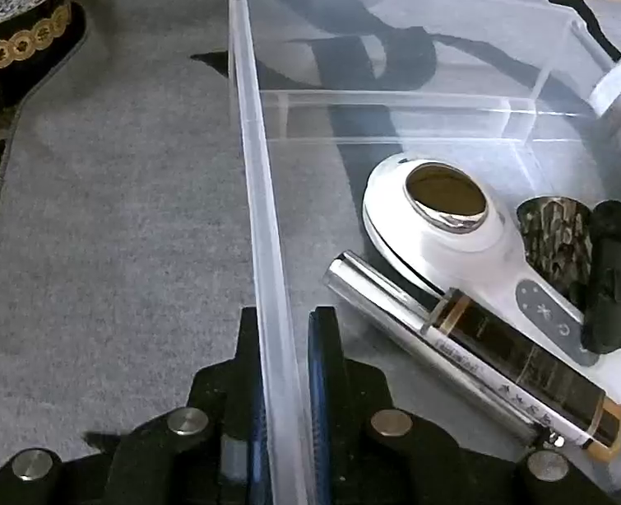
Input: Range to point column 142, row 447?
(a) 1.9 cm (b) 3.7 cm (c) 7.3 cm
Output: c
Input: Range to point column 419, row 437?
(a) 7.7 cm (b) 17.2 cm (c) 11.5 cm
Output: a
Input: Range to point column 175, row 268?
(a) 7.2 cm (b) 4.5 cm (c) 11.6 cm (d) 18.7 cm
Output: d
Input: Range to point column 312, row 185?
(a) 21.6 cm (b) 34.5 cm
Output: a
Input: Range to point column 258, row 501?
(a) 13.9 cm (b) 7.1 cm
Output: b
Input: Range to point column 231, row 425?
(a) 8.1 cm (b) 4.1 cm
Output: a
